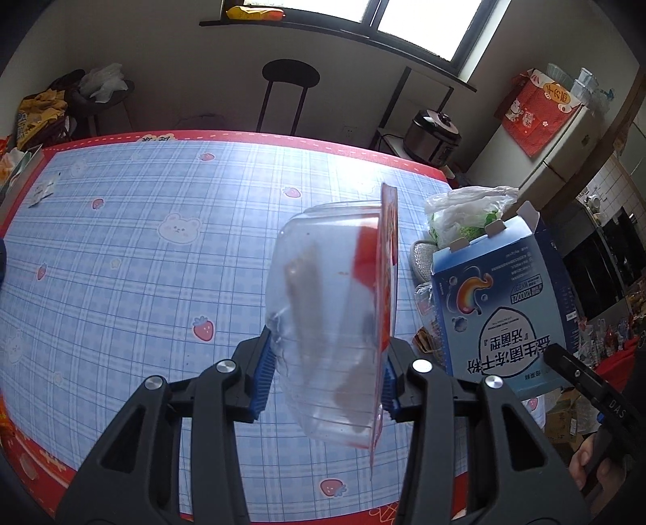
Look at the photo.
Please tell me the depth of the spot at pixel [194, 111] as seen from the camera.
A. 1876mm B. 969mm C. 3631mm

B. 969mm

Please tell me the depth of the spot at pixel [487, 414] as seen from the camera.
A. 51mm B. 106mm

A. 51mm

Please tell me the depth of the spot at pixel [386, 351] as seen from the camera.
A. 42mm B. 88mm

B. 88mm

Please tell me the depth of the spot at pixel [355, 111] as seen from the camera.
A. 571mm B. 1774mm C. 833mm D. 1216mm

D. 1216mm

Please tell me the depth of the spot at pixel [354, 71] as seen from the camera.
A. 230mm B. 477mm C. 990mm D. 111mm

C. 990mm

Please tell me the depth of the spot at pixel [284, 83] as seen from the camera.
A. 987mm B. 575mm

A. 987mm

